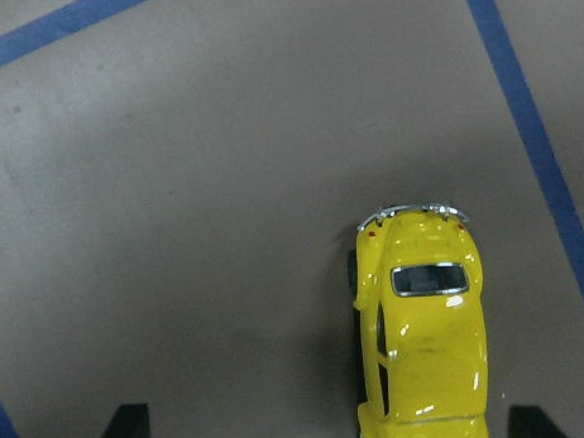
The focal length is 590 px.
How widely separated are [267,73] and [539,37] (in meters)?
0.106

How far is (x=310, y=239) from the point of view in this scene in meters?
0.232

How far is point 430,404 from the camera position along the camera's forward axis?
20.6cm

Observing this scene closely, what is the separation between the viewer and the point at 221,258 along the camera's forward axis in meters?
0.231

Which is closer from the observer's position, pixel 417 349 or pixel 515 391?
pixel 417 349

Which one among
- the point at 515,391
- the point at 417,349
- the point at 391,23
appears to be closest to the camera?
the point at 417,349

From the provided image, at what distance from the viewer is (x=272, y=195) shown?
0.229 m

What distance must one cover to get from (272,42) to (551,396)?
0.603 ft

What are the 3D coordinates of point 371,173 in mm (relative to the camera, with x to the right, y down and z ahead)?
(31, -18, 230)

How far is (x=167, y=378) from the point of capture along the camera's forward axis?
0.236 meters

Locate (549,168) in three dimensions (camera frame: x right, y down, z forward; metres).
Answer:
(0.102, -0.020, 0.234)

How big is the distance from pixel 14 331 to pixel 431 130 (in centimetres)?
18.2

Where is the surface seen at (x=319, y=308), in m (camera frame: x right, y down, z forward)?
(0.011, 0.036, 0.236)

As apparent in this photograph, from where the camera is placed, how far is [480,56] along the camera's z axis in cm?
22.6

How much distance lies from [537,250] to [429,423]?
0.270 ft

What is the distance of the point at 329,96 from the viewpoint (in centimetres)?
22.5

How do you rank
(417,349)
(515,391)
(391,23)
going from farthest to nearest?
(515,391)
(391,23)
(417,349)

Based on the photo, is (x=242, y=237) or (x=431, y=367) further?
(x=242, y=237)

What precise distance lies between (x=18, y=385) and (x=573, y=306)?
226mm

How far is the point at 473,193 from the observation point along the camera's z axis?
0.767 ft

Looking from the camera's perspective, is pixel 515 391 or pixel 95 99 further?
pixel 515 391

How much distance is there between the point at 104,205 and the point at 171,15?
0.077 m

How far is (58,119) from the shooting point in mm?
221
